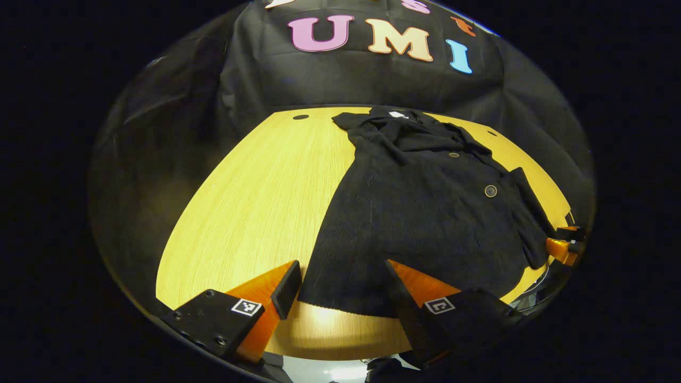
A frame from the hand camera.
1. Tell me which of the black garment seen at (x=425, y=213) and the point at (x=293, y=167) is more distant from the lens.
point at (x=293, y=167)
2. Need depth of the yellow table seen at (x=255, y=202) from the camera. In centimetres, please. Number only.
20.2
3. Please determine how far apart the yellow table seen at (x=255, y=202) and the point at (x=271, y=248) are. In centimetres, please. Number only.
8.1
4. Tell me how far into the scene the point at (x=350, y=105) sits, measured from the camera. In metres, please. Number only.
0.708
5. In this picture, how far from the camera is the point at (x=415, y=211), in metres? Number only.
0.182
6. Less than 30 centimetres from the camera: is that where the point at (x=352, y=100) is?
Nope.
